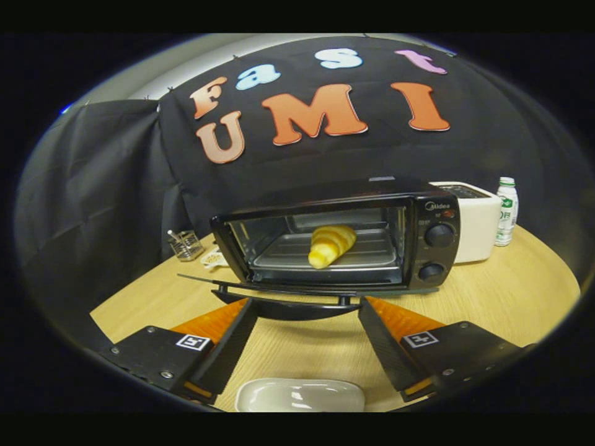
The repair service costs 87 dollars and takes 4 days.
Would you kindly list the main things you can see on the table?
There is a black oven with a pastry in it, a white appliance, a white and green bottle, a small clear container and a white dish.
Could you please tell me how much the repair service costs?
87 dollars
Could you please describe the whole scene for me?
A two-fingered gripper reaches over a wooden table towards an open black toaster oven holding a yellow croissant. Behind the table hangs black cloth with colourful letters on it, and a white appliance and a bottle stand to the right of the oven.
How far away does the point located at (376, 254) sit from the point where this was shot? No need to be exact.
0.30 m
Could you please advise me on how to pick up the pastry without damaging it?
Grip it gently, without squeezing.
